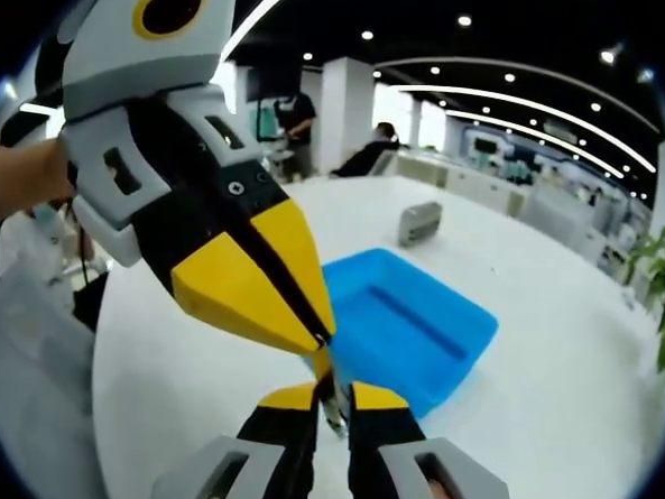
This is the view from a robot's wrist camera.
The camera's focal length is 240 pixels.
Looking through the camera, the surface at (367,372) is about 0.168 m away.
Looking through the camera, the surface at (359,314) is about 0.255 m away.
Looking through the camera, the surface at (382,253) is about 0.282 m away.
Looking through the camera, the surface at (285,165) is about 2.246 m away.
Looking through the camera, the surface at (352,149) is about 3.781 m away.
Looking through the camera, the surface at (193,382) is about 0.161 m away.
